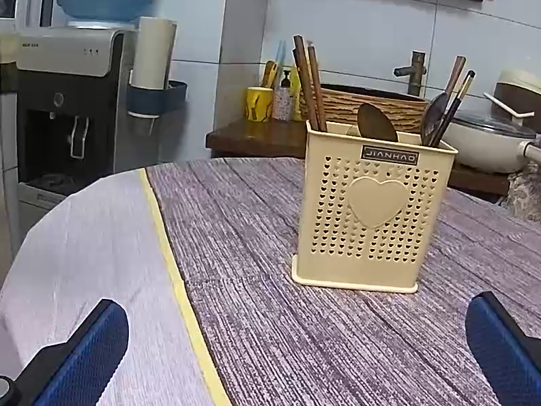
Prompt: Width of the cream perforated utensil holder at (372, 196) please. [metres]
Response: 0.13 m

